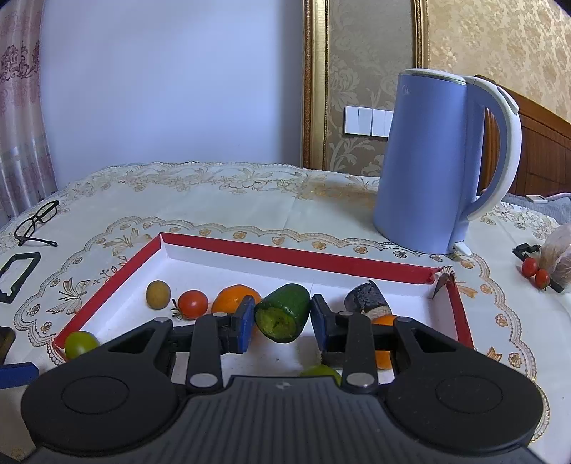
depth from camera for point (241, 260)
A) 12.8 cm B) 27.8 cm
B)

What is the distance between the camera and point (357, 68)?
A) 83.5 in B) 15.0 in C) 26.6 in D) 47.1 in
C)

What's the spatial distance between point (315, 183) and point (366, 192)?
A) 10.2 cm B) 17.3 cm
A)

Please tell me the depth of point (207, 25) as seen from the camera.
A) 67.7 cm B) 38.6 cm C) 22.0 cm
A)

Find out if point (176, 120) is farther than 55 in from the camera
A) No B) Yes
A)

